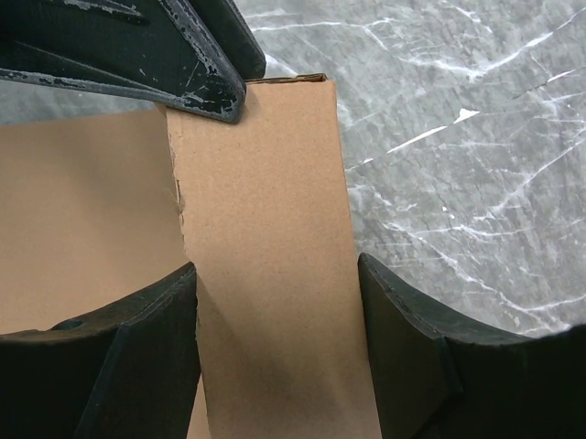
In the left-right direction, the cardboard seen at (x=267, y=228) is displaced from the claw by 5 mm left.
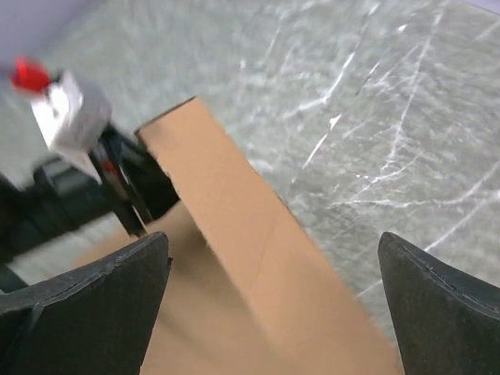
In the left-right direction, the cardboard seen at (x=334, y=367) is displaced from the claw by 34 mm right.
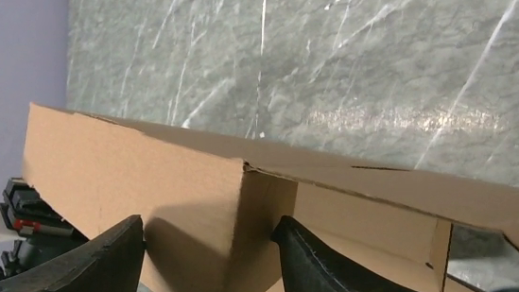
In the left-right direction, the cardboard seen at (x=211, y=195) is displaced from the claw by 1 mm right.
